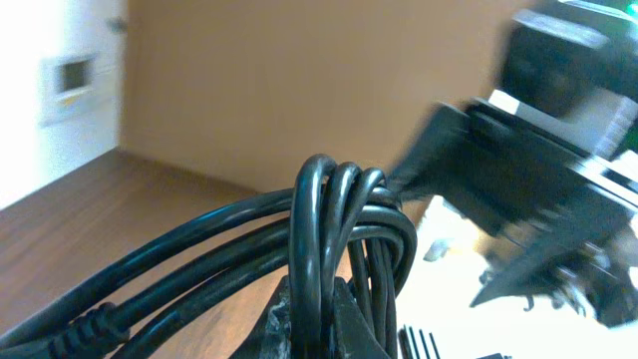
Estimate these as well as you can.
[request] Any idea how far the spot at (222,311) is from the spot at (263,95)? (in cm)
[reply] 50.1cm
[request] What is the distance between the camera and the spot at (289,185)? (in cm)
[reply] 89.1cm
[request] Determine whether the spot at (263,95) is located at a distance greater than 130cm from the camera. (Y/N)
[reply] N
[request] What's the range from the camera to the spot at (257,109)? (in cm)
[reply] 80.9cm
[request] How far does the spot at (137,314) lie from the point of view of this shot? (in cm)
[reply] 8.6cm
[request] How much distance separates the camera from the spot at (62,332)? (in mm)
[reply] 83mm
